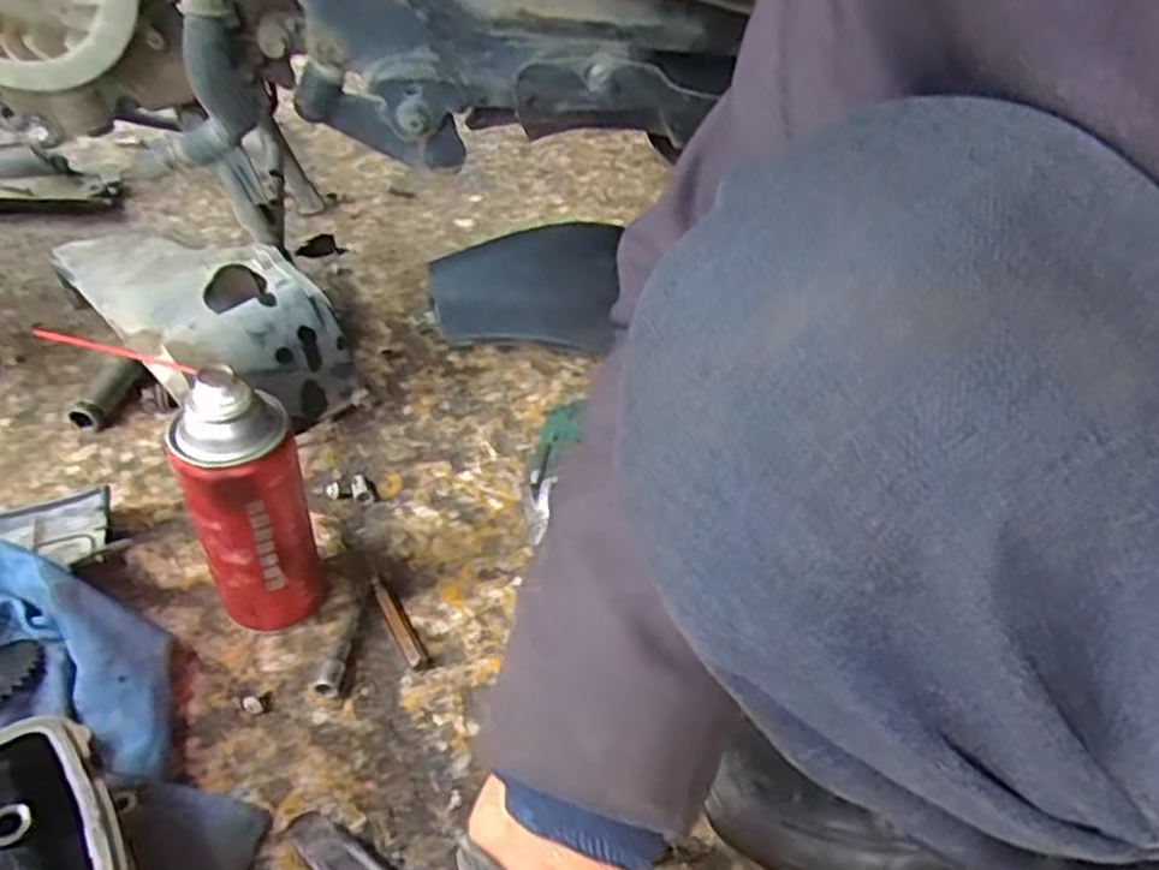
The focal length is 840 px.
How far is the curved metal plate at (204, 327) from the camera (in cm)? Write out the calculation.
Edge pixels: (54, 247), (358, 401)
Actual size ≈ 25.9 cm
Apparent size = √((358 - 54)² + (401 - 247)²) = 341 px
Distance = focal length × actual size / apparent size = 840 × 25.9 / 341 = 63.8 cm
